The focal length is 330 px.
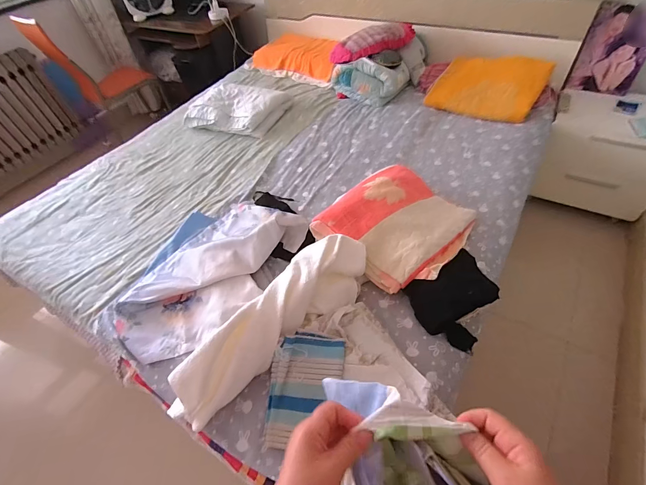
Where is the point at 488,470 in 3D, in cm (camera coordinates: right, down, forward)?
(15.6, 21.4, 30.7)

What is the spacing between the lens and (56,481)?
1462 mm

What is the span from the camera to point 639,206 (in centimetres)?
163.9

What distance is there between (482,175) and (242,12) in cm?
213.4

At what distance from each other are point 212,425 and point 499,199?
1.192 meters

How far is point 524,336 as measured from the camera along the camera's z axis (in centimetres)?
144.9

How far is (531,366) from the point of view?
138.7 cm

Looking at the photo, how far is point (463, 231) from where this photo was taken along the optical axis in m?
1.099

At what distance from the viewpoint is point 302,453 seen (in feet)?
1.026

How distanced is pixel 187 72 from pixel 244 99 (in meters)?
0.885

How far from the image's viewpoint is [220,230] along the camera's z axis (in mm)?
1174

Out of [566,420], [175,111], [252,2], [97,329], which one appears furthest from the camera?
[252,2]

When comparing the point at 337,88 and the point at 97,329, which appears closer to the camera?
the point at 97,329

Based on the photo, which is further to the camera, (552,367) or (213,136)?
(213,136)

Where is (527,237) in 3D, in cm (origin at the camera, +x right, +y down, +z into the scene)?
(107.8, -2.7, 171.2)

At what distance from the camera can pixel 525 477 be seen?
29.0 cm

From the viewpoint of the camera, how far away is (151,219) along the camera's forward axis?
1287 mm

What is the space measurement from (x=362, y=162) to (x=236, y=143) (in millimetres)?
620

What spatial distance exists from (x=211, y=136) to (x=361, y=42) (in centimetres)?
90.8

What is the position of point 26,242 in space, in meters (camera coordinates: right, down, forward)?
(-1.133, 0.001, 1.244)

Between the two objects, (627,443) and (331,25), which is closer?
(627,443)

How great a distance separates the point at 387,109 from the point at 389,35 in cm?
37.6

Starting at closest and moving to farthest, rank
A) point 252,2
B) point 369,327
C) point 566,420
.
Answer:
1. point 369,327
2. point 566,420
3. point 252,2
